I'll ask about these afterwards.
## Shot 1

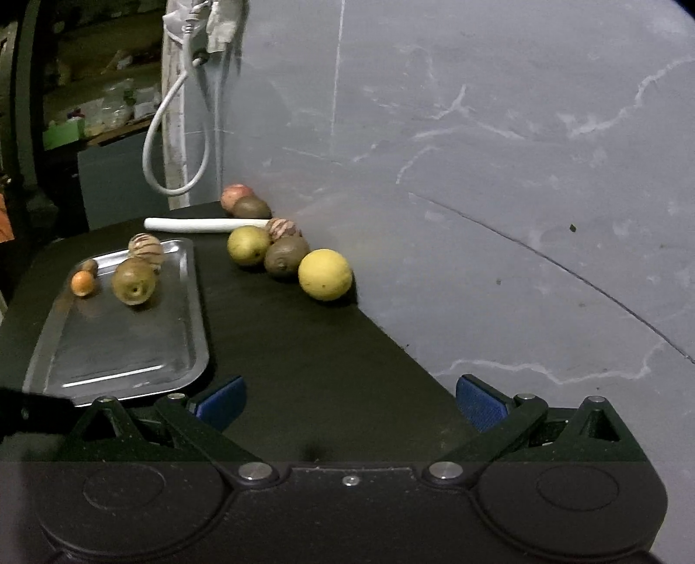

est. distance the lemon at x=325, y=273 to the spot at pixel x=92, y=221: 1.14 meters.
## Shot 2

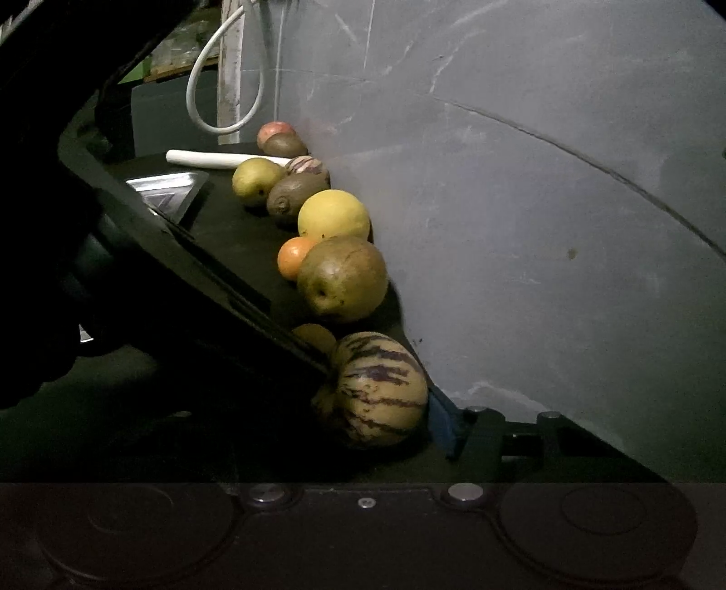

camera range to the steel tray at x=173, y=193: 0.34 meters.
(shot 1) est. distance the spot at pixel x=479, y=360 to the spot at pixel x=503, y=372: 0.02 meters.
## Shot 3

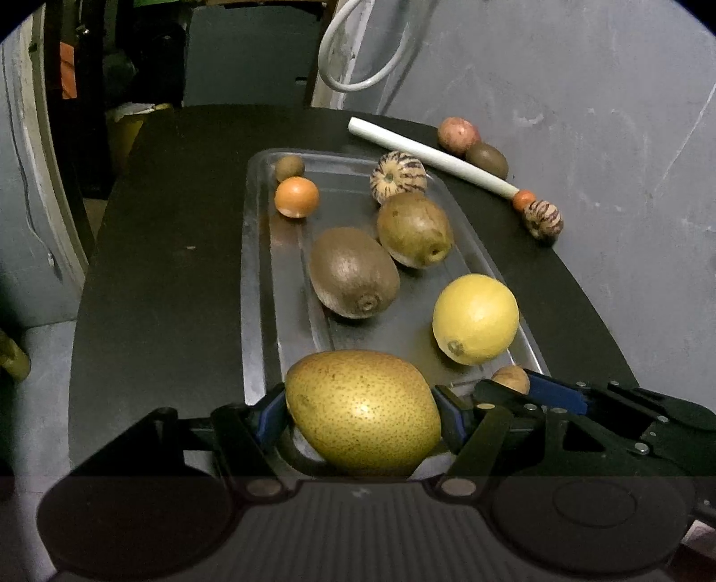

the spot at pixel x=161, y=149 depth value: 0.27 meters.
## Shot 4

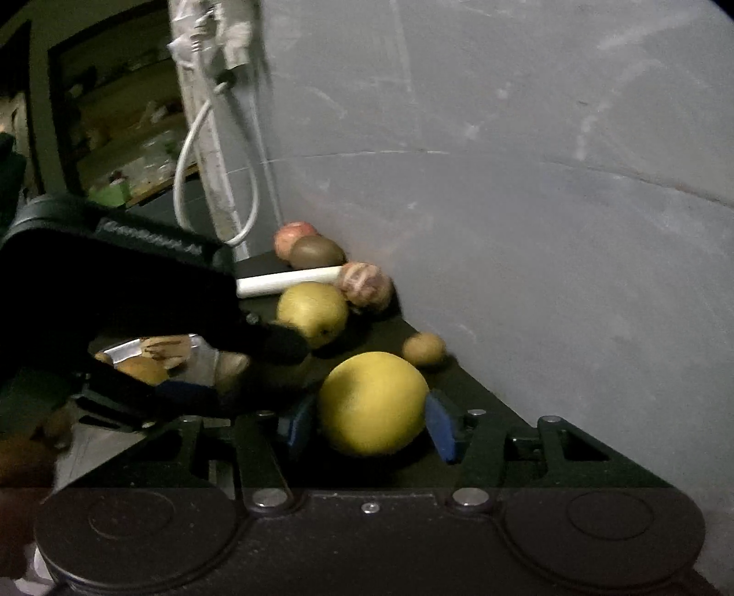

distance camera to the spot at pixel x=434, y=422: 0.12 meters.
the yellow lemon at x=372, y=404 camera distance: 0.13 meters.
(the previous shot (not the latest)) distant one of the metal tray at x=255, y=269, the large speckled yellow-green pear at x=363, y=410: The metal tray.
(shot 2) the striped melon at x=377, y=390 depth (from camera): 0.12 meters.
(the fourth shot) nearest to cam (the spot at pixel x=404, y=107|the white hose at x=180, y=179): The spot at pixel x=404, y=107.
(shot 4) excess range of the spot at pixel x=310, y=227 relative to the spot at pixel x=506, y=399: 0.23 meters.
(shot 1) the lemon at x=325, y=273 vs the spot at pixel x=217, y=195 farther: The spot at pixel x=217, y=195.
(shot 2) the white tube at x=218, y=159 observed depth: 0.40 meters.
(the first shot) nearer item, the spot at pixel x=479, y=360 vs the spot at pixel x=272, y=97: The spot at pixel x=479, y=360.
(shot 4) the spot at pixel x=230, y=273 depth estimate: 0.10 meters.
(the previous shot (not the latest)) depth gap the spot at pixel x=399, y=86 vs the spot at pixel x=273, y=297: 0.38 meters.
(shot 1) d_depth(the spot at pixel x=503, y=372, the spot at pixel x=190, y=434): 0.15 meters.
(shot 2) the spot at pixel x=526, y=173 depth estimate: 0.11 meters.
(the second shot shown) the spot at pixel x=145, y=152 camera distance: 0.91 meters.
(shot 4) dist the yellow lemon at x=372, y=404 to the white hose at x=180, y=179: 0.59 meters.
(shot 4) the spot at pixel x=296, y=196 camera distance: 0.51 meters.
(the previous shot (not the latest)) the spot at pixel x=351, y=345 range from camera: 0.20 meters.
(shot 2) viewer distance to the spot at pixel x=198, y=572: 0.03 meters.
